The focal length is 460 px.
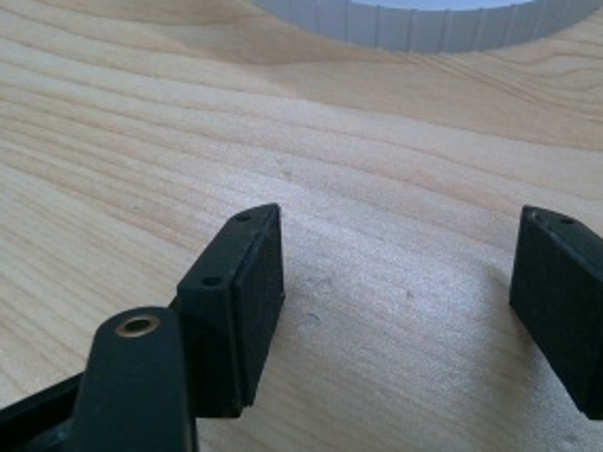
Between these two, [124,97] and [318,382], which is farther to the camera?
[124,97]

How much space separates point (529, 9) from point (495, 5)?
0.038 feet

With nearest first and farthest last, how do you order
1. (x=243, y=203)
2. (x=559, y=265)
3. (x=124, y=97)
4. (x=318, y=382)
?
(x=559, y=265)
(x=318, y=382)
(x=243, y=203)
(x=124, y=97)

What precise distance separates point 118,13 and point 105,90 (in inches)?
1.44

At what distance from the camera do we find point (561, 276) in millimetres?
73

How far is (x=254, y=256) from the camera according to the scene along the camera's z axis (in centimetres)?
7.8

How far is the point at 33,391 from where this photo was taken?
0.106 m

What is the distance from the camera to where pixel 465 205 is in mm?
116

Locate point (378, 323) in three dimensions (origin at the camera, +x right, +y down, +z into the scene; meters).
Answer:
(0.018, 0.022, 0.104)

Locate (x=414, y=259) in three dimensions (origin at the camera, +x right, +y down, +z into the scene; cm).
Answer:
(2.8, 0.8, 11.1)

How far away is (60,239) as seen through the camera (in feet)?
0.407

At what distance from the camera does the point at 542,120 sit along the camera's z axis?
127 mm

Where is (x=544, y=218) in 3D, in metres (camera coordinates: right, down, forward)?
(0.046, -0.001, 0.082)

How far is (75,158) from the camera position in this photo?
13.7cm

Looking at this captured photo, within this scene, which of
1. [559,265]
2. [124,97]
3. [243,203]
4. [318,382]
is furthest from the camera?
[124,97]

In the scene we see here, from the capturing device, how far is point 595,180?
0.116 m

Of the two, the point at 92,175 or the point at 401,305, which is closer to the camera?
the point at 401,305

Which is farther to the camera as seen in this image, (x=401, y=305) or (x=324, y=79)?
(x=324, y=79)

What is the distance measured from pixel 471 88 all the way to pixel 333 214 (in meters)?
0.060

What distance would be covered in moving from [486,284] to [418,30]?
8.1 cm

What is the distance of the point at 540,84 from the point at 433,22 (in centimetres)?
3.8

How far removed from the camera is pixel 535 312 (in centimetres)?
8.1

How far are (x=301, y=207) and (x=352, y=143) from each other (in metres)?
0.025
